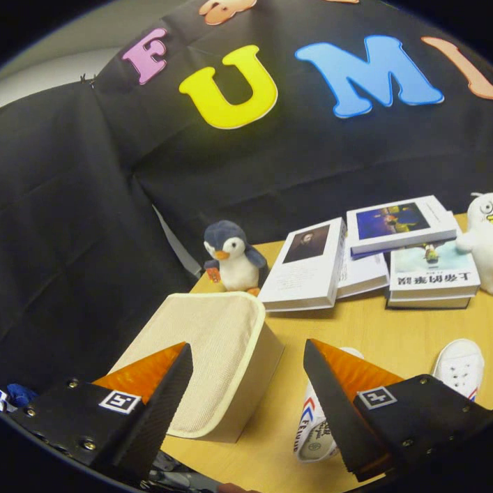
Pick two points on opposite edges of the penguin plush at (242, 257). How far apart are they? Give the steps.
Physical size ≈ 14.2 cm
Edge pixels: (208, 251), (266, 262)
Size in the image = √((266 - 208)² + (262 - 251)²) = 59 px
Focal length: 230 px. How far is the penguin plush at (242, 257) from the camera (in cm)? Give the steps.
Depth = focal length · physical size / size in the image = 230 · 14.2 / 59 = 55.4 cm
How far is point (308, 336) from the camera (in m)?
0.410
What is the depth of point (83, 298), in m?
0.766
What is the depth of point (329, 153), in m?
0.582
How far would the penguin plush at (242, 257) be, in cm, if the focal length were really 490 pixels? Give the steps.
Depth = focal length · physical size / size in the image = 490 · 14.2 / 59 = 117.9 cm
